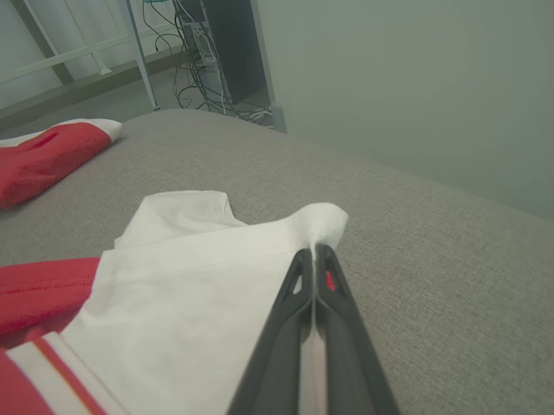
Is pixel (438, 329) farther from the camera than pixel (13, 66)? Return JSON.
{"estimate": false}
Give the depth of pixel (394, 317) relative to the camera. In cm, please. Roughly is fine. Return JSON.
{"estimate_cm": 16}
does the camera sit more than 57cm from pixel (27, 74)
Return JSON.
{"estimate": true}
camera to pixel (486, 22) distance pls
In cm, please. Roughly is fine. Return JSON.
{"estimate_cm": 33}
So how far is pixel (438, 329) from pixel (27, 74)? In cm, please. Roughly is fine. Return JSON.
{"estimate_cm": 188}
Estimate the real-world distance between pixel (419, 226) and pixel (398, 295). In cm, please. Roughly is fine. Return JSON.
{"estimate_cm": 7}
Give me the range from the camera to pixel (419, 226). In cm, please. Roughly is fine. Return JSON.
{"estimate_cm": 22}
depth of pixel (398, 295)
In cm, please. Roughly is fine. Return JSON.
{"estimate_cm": 17}
